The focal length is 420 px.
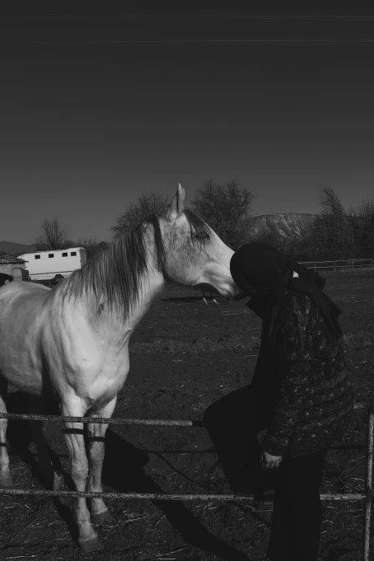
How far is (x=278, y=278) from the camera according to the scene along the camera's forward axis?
1893 millimetres

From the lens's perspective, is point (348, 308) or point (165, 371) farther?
point (348, 308)

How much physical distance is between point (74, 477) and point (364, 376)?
197 inches

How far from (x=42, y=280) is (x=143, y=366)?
30.1m

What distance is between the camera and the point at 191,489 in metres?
3.66

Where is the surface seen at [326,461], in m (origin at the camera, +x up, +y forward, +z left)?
(-1.71, 3.98, -1.32)

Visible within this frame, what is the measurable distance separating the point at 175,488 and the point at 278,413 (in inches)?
87.4

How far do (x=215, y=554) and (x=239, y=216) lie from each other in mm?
43116

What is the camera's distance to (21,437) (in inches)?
198

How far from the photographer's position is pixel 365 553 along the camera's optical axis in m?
2.50

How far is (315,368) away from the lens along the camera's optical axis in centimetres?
198

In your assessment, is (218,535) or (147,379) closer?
(218,535)

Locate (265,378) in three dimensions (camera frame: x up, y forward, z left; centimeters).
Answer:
(-48, 208, -39)

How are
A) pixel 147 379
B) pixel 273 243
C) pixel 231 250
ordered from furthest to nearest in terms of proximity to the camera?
pixel 273 243
pixel 147 379
pixel 231 250

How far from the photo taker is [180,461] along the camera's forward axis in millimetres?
4190

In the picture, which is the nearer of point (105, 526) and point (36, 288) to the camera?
point (105, 526)

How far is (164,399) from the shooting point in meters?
5.89

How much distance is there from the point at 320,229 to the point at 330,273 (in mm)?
16991

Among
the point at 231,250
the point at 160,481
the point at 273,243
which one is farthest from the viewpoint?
the point at 273,243

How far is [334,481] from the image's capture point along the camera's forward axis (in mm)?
3645

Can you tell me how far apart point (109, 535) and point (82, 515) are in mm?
309

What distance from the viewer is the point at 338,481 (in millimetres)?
3642

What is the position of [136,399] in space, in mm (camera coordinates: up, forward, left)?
(-1694, 5961, 719)
